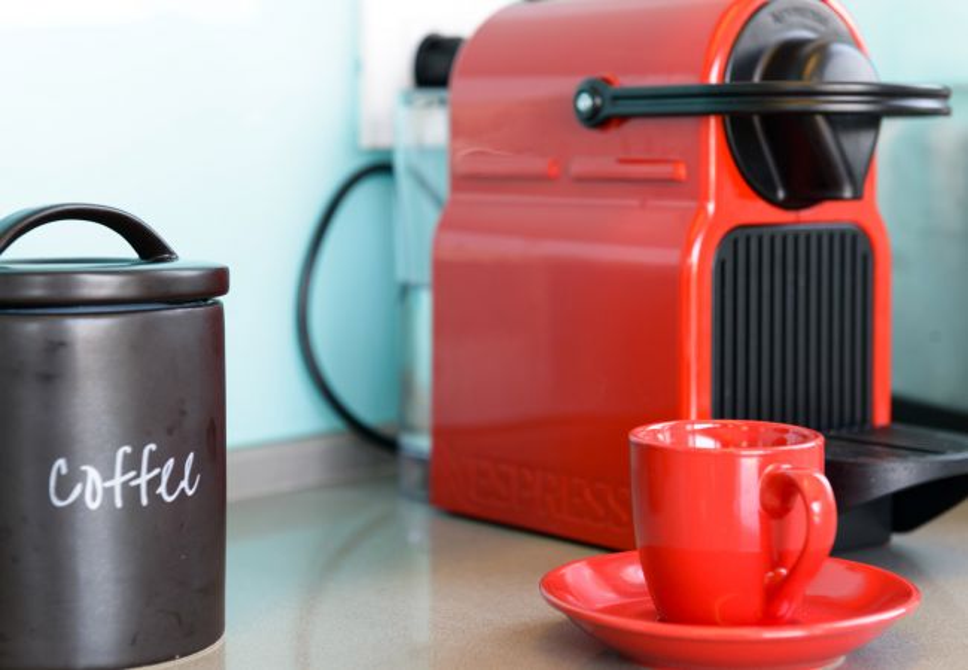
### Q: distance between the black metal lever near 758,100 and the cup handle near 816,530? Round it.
19cm

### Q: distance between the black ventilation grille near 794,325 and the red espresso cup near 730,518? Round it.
19cm

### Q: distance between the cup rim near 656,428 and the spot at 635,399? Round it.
12cm

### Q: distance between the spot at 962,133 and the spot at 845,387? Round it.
22cm

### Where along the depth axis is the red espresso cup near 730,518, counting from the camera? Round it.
69cm

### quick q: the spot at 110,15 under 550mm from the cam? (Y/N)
N

